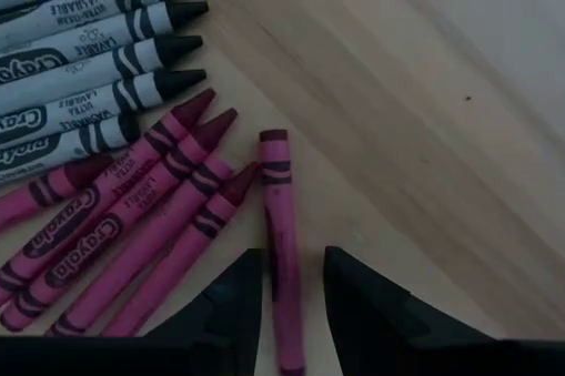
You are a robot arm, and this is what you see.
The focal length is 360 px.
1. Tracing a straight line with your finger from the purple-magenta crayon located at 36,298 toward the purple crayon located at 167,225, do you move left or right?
right
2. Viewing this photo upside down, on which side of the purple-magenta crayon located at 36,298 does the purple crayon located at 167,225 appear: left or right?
left
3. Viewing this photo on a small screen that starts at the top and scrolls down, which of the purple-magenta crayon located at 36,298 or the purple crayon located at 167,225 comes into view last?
the purple-magenta crayon
